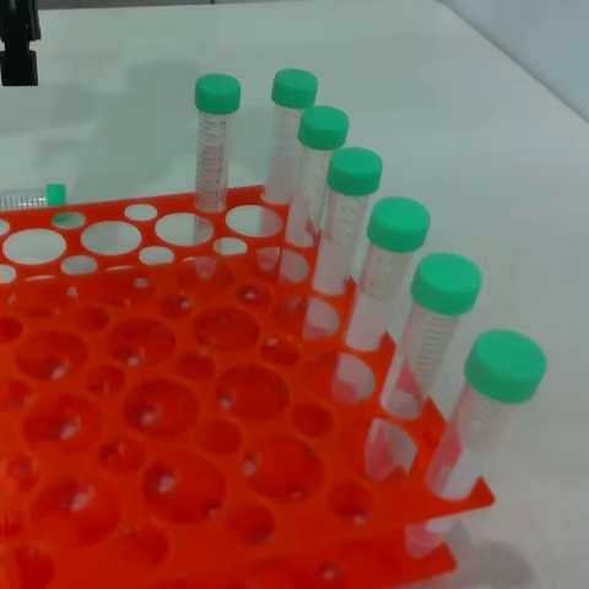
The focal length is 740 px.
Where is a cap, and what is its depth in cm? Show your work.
Position in the image: (506, 362)
Opposite edges: (489, 398), (521, 335)
Span in pixels = sqrt((521 - 489)^2 + (398 - 335)^2) = 71 px
Physical span ≈ 2.2 cm
Depth = focal length * physical span / span in pixels = 740 * 2.2 / 71 = 22.9 cm
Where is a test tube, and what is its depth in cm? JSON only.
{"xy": [399, 221], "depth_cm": 26.2}
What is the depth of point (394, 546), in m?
0.290
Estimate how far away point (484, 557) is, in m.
0.310
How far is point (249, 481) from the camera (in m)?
0.278
